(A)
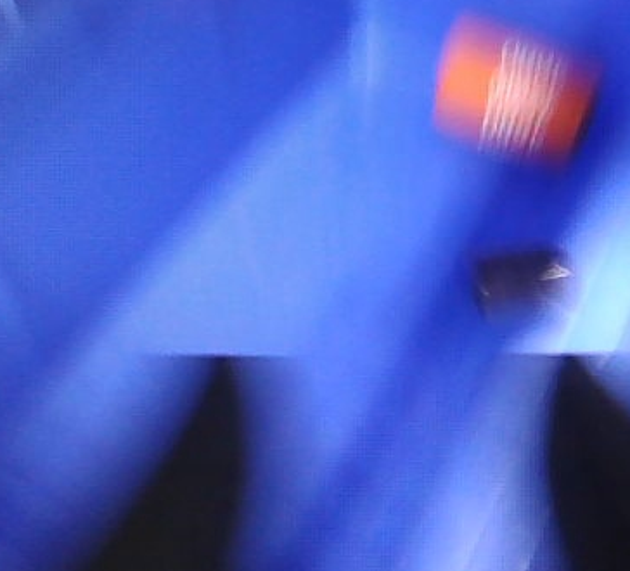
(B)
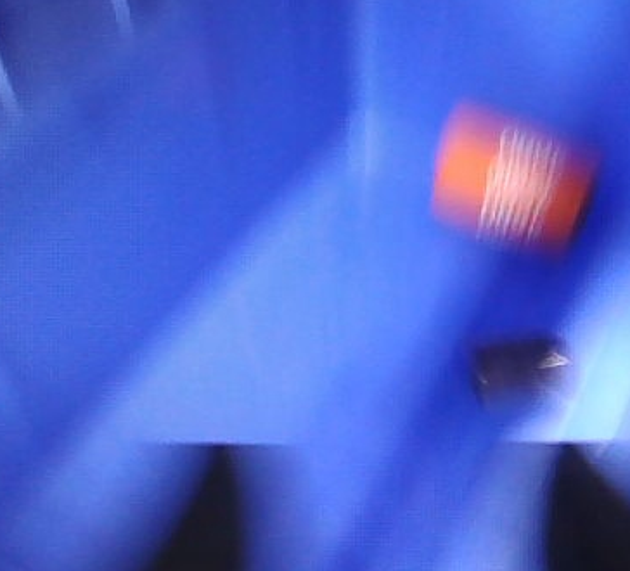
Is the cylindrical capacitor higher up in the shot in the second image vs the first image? no
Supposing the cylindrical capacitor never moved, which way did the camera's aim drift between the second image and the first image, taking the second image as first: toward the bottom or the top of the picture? the bottom
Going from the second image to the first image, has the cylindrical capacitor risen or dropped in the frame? risen
